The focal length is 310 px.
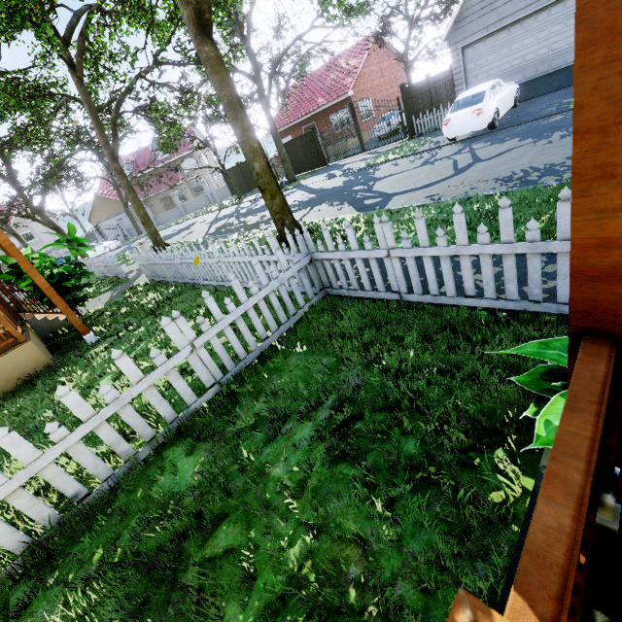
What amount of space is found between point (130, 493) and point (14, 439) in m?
1.03

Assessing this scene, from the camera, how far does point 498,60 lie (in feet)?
48.6

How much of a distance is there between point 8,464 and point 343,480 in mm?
4181

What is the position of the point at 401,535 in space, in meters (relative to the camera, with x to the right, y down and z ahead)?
(0.53, 1.30, 1.80)

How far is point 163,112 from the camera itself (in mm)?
17219

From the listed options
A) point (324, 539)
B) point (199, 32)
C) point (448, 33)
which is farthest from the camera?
point (448, 33)

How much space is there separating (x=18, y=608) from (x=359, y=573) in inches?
101

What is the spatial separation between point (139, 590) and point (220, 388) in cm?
182

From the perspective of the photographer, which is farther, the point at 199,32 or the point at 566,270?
the point at 199,32

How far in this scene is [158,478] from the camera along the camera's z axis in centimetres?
281

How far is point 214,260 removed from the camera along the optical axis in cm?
650

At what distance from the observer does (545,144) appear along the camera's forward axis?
25.5 feet

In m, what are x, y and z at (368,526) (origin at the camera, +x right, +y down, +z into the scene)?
(0.35, 1.32, 1.90)

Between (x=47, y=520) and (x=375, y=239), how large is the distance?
610 centimetres

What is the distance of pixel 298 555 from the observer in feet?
6.25

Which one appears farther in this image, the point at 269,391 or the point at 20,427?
the point at 20,427

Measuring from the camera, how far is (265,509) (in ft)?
7.32

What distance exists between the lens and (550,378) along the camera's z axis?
1.82 meters

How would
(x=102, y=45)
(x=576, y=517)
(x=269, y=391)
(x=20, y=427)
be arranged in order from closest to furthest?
(x=576, y=517) < (x=269, y=391) < (x=20, y=427) < (x=102, y=45)

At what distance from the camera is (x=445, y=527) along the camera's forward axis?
5.77 feet

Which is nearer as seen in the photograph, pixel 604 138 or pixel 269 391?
pixel 604 138

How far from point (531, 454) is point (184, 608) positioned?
2284 millimetres

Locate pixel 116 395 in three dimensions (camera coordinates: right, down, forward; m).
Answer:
(-1.80, 0.78, 2.87)
